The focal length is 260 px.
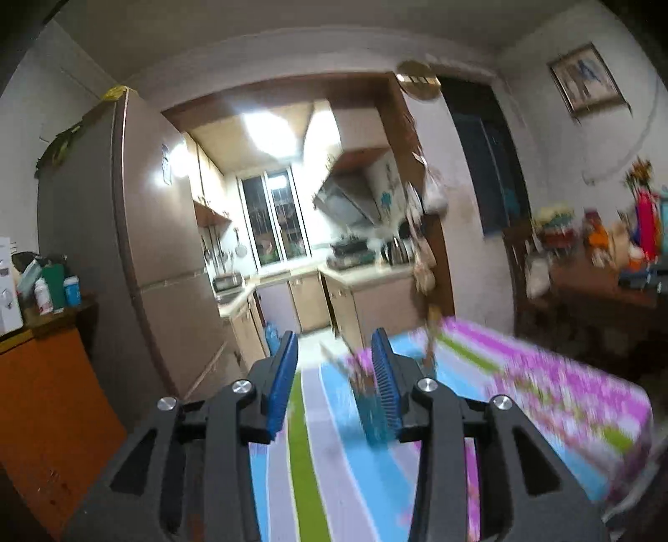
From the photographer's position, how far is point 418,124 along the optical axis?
1.374 meters

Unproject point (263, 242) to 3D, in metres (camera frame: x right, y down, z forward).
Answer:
(-1.024, -0.485, 3.543)

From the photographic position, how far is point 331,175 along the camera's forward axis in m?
2.205

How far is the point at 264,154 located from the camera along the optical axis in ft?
9.602

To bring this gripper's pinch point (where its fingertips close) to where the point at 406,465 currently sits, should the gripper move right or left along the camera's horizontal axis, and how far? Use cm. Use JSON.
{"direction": "right", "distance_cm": 11.9}

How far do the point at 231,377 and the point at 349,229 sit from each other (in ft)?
7.658

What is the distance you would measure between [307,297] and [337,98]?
7.303 feet

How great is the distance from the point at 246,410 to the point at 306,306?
307.7 centimetres

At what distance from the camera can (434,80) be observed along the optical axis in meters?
1.338

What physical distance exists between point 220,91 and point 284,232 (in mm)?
2545

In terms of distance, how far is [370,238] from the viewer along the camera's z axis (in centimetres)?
263.2

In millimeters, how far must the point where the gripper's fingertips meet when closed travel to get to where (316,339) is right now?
2940

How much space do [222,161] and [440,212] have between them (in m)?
2.566

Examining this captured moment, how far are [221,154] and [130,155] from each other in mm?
2278

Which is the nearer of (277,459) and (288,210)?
(277,459)

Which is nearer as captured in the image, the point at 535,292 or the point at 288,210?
the point at 535,292

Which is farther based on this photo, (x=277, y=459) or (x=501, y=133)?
(x=501, y=133)

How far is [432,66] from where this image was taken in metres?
1.404

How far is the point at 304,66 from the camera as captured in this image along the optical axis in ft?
3.898

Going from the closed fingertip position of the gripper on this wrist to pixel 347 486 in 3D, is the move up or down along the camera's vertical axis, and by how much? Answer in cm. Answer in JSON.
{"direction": "down", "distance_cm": 31.1}

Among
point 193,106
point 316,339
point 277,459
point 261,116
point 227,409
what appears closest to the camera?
point 227,409

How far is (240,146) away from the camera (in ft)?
8.092

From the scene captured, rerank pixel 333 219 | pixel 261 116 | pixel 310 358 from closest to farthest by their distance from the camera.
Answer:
pixel 261 116 → pixel 310 358 → pixel 333 219

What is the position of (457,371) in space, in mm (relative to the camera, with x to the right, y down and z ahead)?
(305, 239, 557)

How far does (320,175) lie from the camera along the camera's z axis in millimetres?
2384

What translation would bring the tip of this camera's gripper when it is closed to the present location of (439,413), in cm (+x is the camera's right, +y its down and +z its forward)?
(3.0, 0.5, -6.8)

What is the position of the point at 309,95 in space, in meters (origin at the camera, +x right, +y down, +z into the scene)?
(-0.178, -1.217, 1.412)
